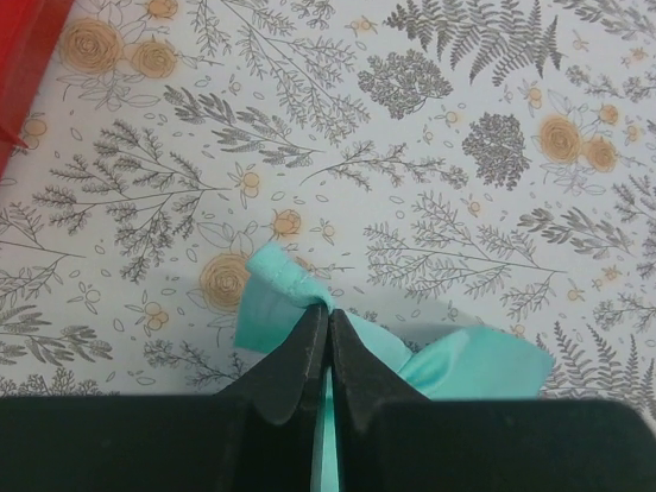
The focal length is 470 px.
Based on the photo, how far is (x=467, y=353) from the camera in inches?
12.96

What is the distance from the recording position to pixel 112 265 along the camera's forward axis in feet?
0.965

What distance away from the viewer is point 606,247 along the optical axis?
0.379 m

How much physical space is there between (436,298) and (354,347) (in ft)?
0.806

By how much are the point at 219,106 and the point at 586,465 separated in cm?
32.7

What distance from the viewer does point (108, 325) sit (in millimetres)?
289

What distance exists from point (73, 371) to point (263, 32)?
0.855 ft

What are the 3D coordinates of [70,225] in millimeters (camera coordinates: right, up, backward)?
(-162, 13, -292)

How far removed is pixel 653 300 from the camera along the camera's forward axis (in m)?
0.382

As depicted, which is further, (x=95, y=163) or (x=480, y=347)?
(x=480, y=347)

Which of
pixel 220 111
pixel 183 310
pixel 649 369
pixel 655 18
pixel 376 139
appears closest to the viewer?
pixel 183 310

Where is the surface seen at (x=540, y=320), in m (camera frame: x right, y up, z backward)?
(0.164, -0.057, -0.356)

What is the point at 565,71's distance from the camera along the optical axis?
0.394m

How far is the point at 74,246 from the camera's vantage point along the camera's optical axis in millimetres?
291

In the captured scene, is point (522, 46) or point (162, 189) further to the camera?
point (522, 46)

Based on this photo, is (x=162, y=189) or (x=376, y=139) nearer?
(x=162, y=189)

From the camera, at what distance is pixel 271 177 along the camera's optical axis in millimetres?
325

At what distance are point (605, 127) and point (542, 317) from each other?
0.175 meters

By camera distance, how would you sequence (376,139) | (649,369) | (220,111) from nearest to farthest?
(220,111) < (376,139) < (649,369)

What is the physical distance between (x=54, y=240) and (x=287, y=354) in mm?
250

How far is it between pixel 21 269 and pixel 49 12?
152 millimetres

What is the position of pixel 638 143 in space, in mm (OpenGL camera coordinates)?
(269, 89, -401)

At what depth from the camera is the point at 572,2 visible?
0.405m
